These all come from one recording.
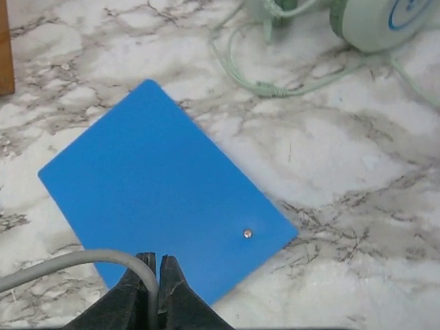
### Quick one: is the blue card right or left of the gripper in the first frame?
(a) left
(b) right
(a) left

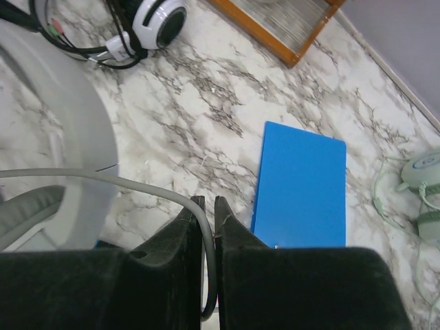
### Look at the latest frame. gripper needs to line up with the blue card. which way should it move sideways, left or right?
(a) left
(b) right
(b) right

